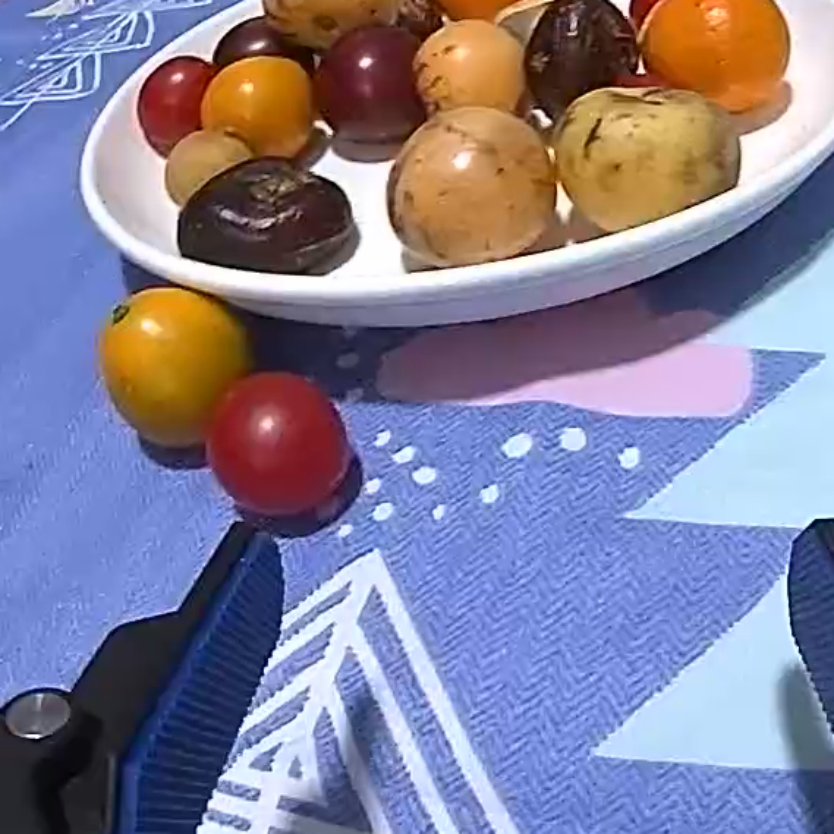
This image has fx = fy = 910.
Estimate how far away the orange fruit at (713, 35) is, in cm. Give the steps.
Real span ≈ 4.4 cm
Opposite edges: (653, 8), (786, 68)
Span in pixels = √((786 − 653)² + (68 − 8)²) = 146 px
Depth = focal length × real span / span in pixels = 910 × 4.4 / 146 = 27.4 cm
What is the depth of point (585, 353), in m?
0.217
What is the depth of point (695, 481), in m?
0.185
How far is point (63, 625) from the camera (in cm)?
17.1
